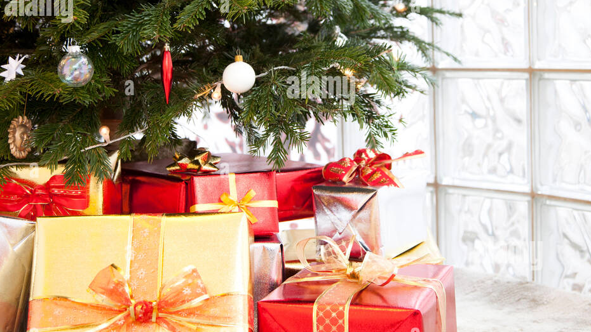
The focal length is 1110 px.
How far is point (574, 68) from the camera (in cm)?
183.8
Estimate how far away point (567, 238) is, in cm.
190.1
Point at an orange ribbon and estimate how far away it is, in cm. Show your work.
Pixel: (144, 311)
Edge pixels: (28, 314), (250, 308)
Size in the image = sqrt((250 - 28)^2 + (314 - 308)^2) = 222 px
Actual size ≈ 25.6 cm
Distance = focal length * actual size / size in the image = 1110 * 25.6 / 222 = 128.0 cm
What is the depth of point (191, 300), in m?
1.276
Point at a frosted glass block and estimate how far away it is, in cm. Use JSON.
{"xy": [579, 4], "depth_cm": 183.1}
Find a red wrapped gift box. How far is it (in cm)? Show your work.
Pixel: (369, 325)
Edge pixels: (258, 327), (455, 317)
Size in the image = sqrt((455 - 258)^2 + (327 - 317)^2) = 197 px
Actual size ≈ 23.0 cm
Distance = focal length * actual size / size in the image = 1110 * 23.0 / 197 = 129.6 cm
